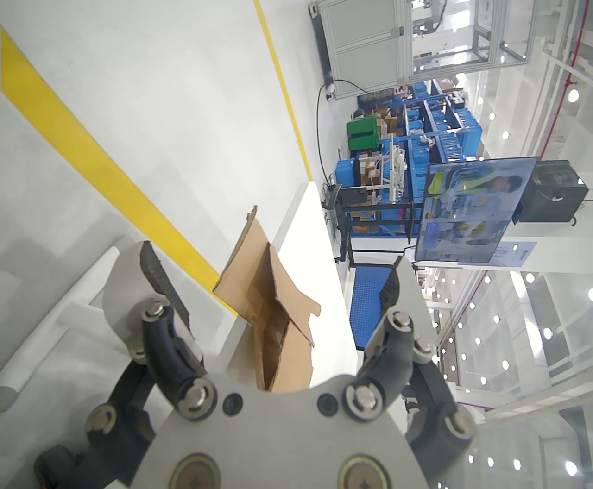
distance from camera to the point at x=415, y=158? In metres, please. -> Estimated at 3.45 meters.
Which of the point at x=468, y=140 and the point at x=59, y=320 is at the greater distance from the camera? -> The point at x=468, y=140 is deeper.
How much is the distance from the point at x=313, y=176 to the point at x=415, y=158? In metres, please. -> Looks like 2.24 meters.
